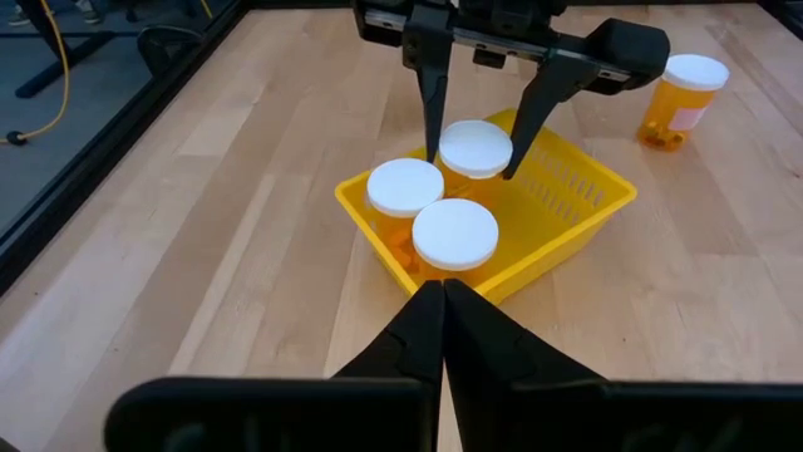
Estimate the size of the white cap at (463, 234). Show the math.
Real size ≈ 4.2 cm
Edges: (413, 234), (497, 234)
Size in the image = 497 − 413 = 84 px
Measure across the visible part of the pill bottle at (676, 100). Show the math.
Real size ≈ 3.8 cm
Edges: (655, 91), (702, 112)
Size in the image = √((702 − 655)² + (112 − 91)²) = 51 px
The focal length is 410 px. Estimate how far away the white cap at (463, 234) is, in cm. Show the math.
Depth = focal length × real size / size in the image = 410 × 4.2 / 84 = 20.5 cm
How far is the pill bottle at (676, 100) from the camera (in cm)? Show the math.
Depth = focal length × real size / size in the image = 410 × 3.8 / 51 = 30.5 cm
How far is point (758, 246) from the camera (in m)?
0.28
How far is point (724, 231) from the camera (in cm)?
28.6
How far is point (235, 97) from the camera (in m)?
0.44
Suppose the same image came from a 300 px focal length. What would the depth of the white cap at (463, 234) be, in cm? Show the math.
Depth = focal length × real size / size in the image = 300 × 4.2 / 84 = 15.0 cm
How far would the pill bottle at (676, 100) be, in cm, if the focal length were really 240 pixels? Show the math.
Depth = focal length × real size / size in the image = 240 × 3.8 / 51 = 17.9 cm
